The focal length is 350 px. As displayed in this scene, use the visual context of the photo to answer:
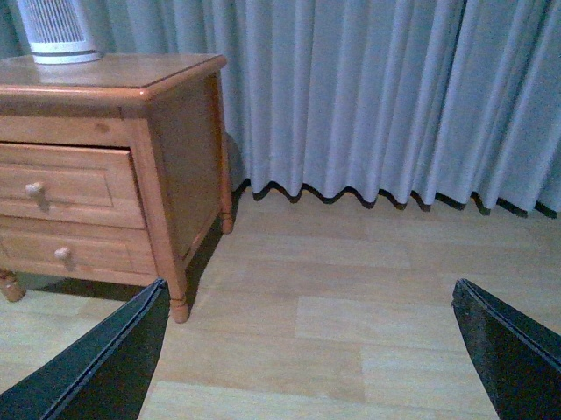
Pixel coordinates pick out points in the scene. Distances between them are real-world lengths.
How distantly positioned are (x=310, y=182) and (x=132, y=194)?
639 mm

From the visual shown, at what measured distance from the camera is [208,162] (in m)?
0.83

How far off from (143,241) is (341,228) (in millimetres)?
637

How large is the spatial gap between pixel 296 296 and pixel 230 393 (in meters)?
0.28

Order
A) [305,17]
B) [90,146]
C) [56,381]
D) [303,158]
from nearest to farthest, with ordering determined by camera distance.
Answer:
1. [56,381]
2. [90,146]
3. [305,17]
4. [303,158]

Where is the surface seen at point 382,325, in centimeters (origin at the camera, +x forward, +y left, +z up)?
(76.7, -22.5, -24.7)

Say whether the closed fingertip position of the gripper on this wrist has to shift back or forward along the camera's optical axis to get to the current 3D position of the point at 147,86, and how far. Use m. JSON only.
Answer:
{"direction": "forward", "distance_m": 0.387}

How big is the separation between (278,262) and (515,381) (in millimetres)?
878

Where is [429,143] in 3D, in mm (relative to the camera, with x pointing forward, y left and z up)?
(1002, -430, 203)

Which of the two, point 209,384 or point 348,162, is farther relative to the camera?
point 348,162

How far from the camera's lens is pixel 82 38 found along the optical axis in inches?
27.79

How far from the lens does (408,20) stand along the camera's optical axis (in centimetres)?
82.8

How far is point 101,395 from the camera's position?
6.9 cm

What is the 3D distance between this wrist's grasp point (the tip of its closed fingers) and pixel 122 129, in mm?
508

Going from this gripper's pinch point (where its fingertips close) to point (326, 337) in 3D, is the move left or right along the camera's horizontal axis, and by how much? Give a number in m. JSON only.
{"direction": "right", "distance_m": 0.090}

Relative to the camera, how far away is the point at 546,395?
0.07 m

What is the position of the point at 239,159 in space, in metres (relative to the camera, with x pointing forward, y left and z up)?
(1.115, 0.131, 0.174)

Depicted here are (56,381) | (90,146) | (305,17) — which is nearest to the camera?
(56,381)

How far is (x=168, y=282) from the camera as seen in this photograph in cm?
66.3

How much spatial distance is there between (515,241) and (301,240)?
0.64 m

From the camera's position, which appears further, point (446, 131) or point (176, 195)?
point (446, 131)

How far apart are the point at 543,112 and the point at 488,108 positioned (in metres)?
0.13

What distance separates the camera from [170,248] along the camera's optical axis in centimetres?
62.2

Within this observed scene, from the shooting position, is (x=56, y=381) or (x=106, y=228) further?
(x=106, y=228)

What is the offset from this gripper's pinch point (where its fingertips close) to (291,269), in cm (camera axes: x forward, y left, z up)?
(82.5, -2.1, -12.5)

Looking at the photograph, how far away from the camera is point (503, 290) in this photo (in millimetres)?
860

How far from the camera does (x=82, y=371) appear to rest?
0.214ft
